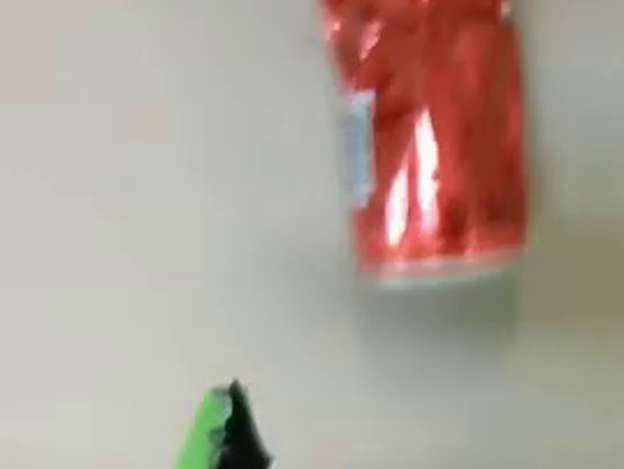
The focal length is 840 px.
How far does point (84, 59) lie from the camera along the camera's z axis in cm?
29.3

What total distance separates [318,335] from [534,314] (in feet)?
0.238

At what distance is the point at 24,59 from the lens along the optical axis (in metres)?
0.299

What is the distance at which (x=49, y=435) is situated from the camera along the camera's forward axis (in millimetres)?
316

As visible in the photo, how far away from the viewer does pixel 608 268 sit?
0.850 ft

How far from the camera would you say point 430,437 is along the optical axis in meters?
0.280

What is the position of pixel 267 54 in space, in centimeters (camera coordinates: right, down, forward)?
(-1.6, -5.9, 27.7)

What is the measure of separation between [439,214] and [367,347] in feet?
0.241

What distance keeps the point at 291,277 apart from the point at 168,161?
2.30 inches

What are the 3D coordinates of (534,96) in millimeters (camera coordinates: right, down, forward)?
(70, -44, 258)

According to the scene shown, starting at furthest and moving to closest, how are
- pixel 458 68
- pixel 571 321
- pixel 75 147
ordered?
pixel 75 147
pixel 571 321
pixel 458 68

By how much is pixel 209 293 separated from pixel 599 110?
0.474ft

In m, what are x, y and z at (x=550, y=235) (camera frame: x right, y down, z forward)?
(0.076, 0.001, 0.262)

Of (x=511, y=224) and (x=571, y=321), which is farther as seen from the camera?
(x=571, y=321)

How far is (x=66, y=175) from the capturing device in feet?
0.983

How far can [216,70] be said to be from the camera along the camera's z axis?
282 millimetres

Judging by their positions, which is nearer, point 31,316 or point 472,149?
point 472,149

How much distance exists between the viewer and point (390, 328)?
10.96 inches

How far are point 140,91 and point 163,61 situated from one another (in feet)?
0.044

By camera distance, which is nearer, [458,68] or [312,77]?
[458,68]

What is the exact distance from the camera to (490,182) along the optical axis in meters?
0.226

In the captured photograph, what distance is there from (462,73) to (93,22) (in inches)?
5.55

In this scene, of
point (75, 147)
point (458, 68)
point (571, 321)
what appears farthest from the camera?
point (75, 147)
